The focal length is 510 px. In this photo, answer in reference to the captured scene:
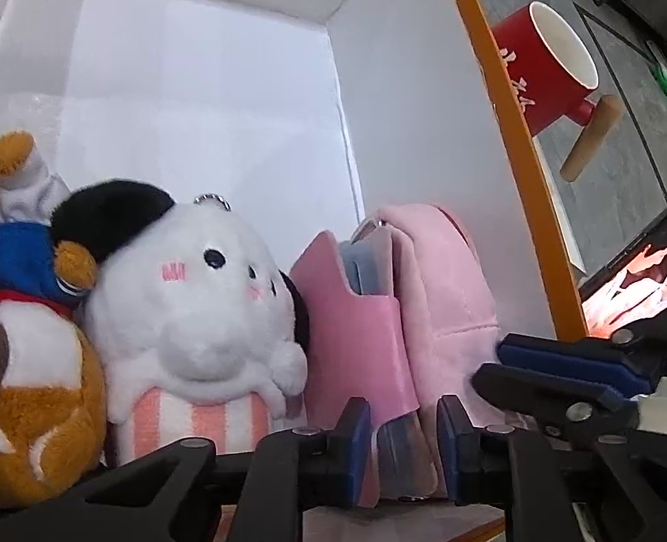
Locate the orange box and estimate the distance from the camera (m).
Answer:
(490, 56), 0.162 m

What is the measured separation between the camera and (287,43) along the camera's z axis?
257 mm

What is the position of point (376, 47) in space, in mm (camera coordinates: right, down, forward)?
(18, -105, 224)

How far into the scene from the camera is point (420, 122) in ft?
0.63

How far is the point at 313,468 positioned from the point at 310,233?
0.14 m

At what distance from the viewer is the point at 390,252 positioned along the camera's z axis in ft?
0.49

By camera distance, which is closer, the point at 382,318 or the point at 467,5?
the point at 382,318

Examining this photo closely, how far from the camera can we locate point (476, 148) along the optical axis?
166 millimetres

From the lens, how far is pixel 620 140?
1.48 metres

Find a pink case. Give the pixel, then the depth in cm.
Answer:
[362,335], 14.2 cm

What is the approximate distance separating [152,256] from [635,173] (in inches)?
67.70

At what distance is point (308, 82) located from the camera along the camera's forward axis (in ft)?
0.83

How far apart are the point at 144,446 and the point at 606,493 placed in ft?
0.34

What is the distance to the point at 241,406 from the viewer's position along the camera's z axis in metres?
0.13

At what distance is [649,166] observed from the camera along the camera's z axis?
1.56 m

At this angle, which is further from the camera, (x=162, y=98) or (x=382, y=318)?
(x=162, y=98)

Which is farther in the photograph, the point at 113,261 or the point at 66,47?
the point at 66,47

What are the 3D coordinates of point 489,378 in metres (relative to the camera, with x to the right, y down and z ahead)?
(0.045, 0.031, 0.140)

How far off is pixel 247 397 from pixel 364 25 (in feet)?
0.62
